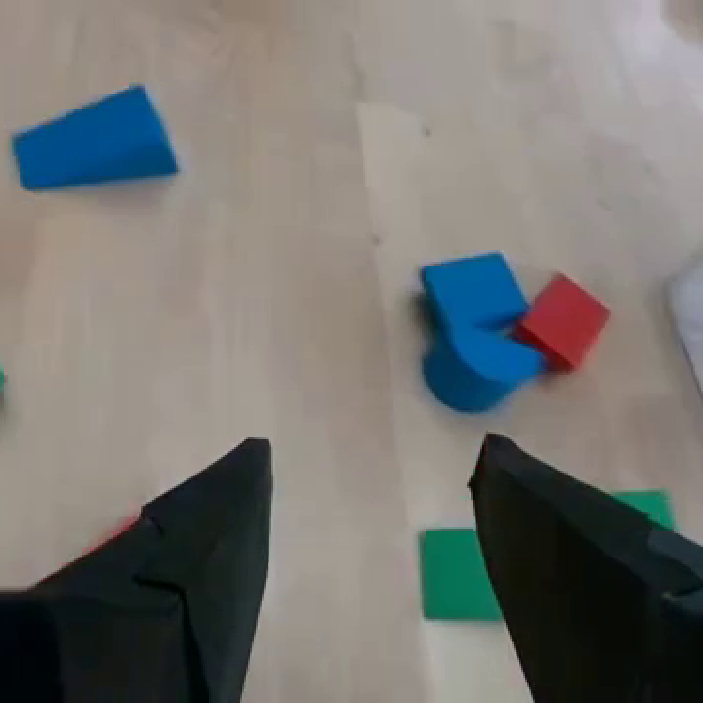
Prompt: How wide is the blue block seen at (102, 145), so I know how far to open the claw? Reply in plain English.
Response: roughly 1.2 in

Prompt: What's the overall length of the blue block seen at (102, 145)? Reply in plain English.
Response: About 2.4 in, I think.

